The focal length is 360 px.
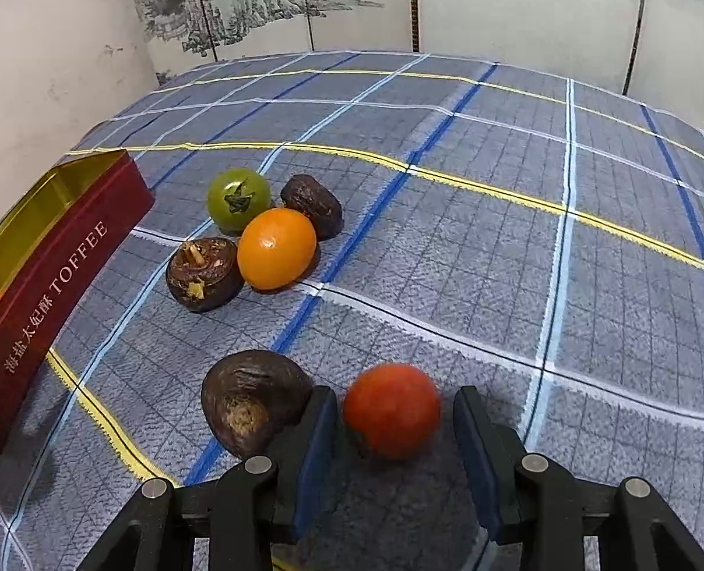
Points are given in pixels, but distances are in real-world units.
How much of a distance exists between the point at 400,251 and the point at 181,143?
0.941 feet

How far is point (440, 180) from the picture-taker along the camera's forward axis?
0.211 meters

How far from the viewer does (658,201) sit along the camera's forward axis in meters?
0.181

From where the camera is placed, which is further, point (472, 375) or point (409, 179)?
point (409, 179)

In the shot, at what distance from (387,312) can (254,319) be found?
2.39 inches

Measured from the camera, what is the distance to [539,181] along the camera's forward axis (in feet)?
0.663

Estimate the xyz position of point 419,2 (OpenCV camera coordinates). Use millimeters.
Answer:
(130, -653, 618)

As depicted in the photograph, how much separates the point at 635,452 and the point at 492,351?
0.074m

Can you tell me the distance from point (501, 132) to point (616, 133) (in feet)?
0.435

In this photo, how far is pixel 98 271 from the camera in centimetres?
20.8

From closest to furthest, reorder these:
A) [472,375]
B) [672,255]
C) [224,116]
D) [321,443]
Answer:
[321,443], [472,375], [672,255], [224,116]

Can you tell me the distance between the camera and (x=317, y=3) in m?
0.862

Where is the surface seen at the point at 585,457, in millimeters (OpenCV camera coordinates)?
(82, 61, 97)

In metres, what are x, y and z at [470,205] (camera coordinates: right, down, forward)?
(0.067, -0.047, 0.192)

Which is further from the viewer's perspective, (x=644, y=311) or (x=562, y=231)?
(x=562, y=231)

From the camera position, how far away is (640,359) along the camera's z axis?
11.5 cm

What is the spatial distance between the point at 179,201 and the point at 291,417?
0.674 feet

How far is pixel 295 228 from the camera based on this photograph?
0.514 feet

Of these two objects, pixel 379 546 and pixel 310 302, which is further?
pixel 310 302

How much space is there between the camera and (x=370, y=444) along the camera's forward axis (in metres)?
0.098

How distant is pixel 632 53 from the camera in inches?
17.68

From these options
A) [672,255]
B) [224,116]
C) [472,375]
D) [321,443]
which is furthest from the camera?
[224,116]

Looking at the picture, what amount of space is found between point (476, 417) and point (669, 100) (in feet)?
2.753
